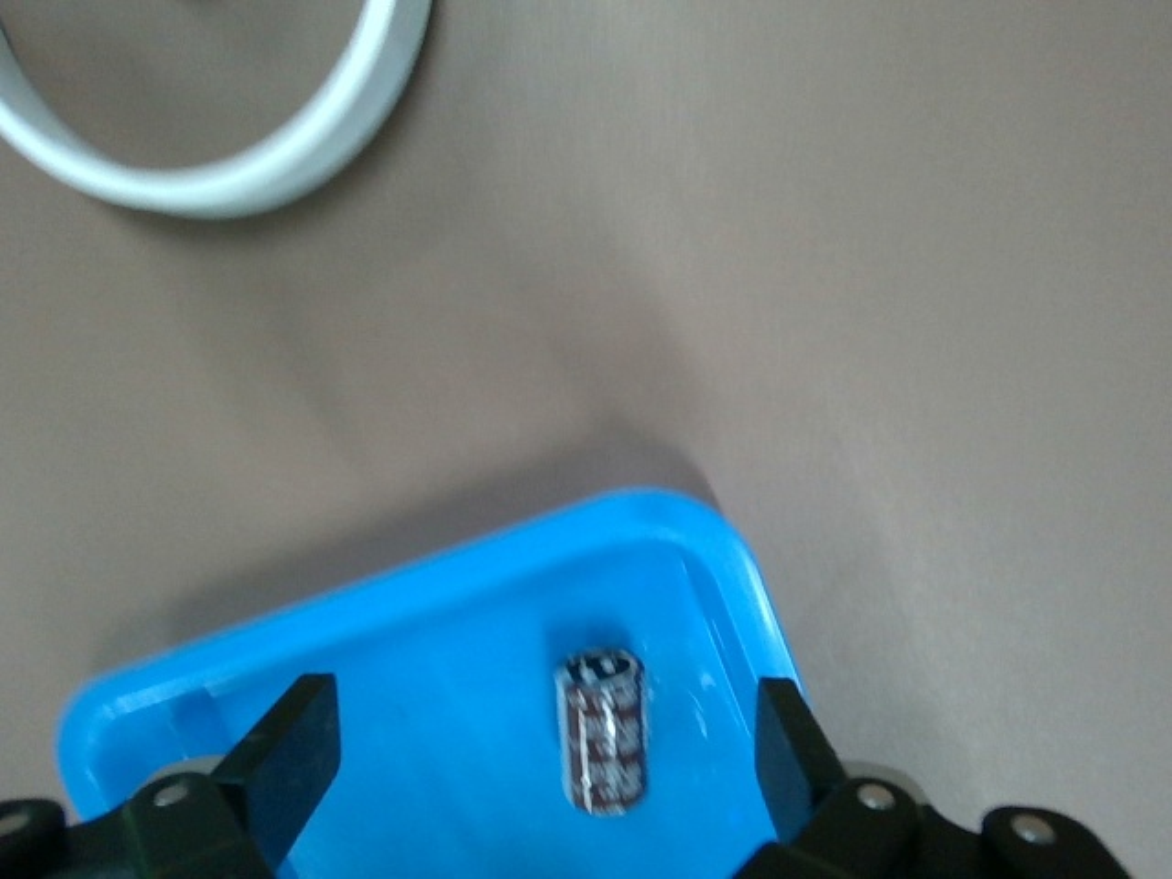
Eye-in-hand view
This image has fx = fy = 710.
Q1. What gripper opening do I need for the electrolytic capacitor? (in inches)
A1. around 1.1 inches

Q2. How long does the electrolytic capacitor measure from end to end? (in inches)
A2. around 2.1 inches

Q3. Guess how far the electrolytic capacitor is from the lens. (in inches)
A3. around 9.1 inches

